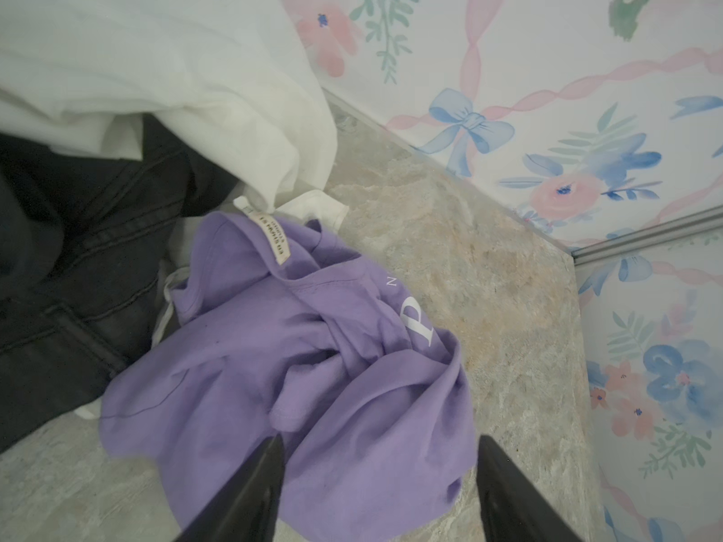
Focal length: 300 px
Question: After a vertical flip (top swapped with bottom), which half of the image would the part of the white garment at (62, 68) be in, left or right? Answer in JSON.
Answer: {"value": "left"}

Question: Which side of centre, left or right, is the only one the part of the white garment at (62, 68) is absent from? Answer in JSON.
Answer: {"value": "right"}

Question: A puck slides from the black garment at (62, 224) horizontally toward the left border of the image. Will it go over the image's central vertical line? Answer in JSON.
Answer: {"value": "no"}

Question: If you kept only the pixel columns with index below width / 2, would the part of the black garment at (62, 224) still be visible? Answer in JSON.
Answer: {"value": "yes"}

